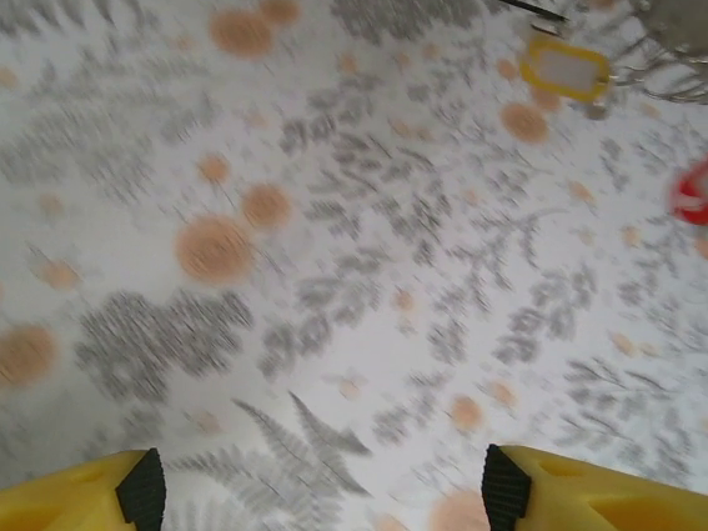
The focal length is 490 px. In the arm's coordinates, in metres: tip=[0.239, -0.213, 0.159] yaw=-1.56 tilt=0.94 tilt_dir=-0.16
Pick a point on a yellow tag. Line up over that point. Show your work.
Yellow tag: pixel (563, 69)
Where the gripper would land: (252, 509)
Error right in the image ≈ 0.248 m
Error up in the image ≈ 0.339 m
Image right, in the arm's axes = (cos(yaw), sin(yaw)) = (cos(-1.56), sin(-1.56)) = (0.011, -1.000)
Image up, in the arm's axes = (-sin(yaw), cos(yaw)) = (1.000, 0.011)
Move = error right × image right + error up × image up = 0.248 × (0.011, -1.000) + 0.339 × (1.000, 0.011) = (0.342, -0.244) m
Target = tip + move = (0.239, -0.213) + (0.342, -0.244) = (0.581, -0.457) m
Distance to move = √(0.342² + (-0.244)²) = 0.420 m
Lined up before moving (within 0.02 m)? 0.420 ≥ 0.02, so no
